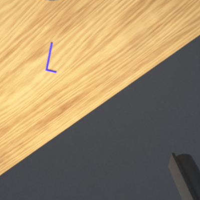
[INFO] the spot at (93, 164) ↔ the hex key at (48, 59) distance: 4.9ft.
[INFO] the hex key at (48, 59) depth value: 1.6ft.
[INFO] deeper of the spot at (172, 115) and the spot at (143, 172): The spot at (143, 172).
